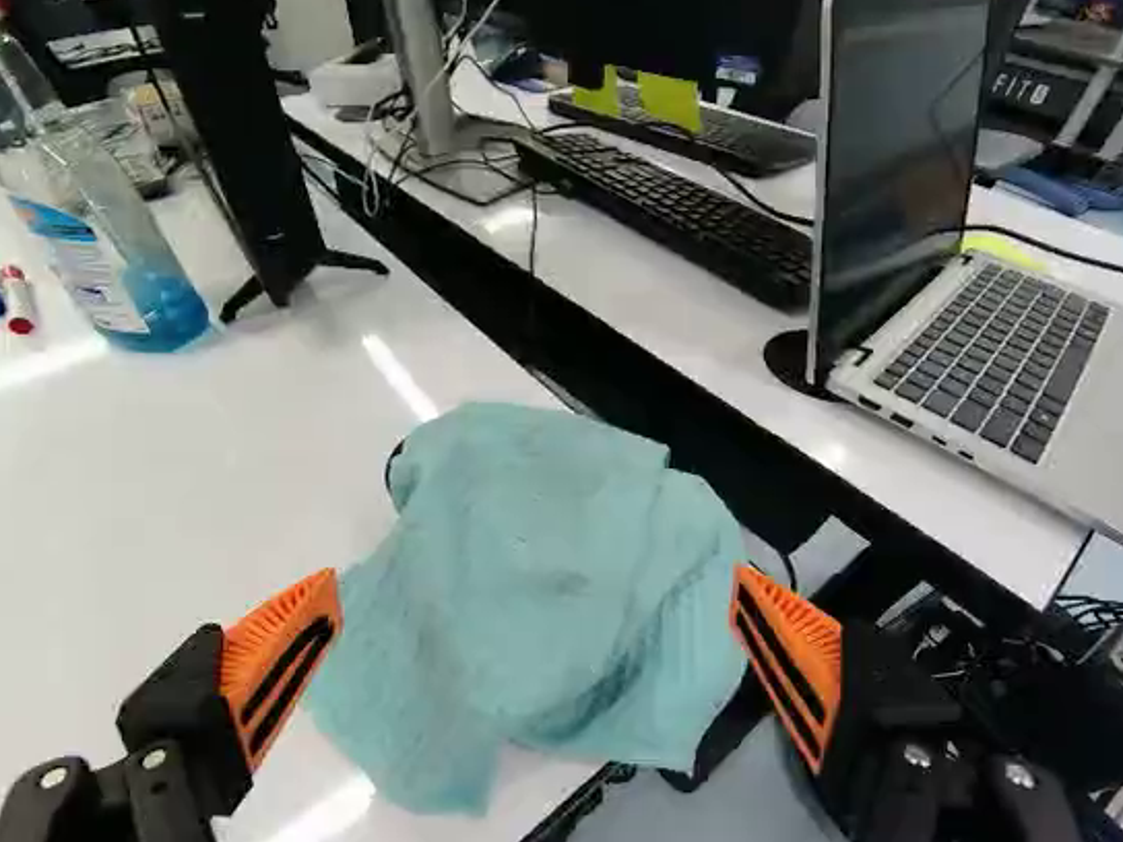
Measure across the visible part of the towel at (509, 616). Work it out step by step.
Real size: about 20.0 cm
Edge pixels: (347, 571), (738, 681)
Size in the image = sqrt((738 - 347)^2 + (681 - 571)^2) = 406 px
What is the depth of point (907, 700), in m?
0.107
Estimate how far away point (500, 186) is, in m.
0.601
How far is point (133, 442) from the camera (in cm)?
33.9
